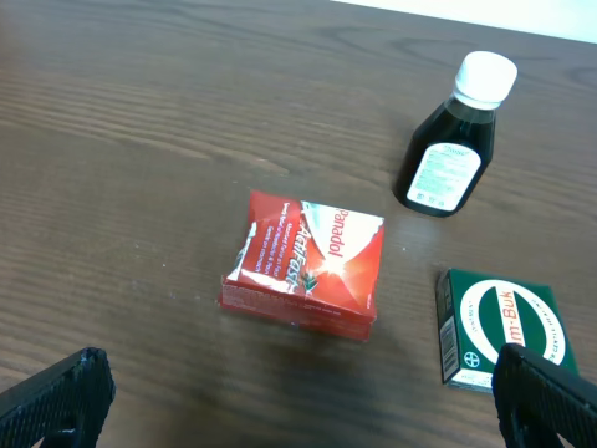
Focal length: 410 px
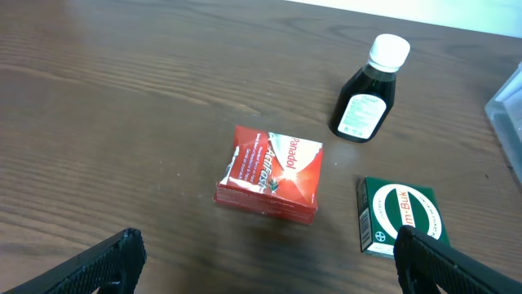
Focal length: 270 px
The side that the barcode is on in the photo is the right.
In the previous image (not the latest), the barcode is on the right.
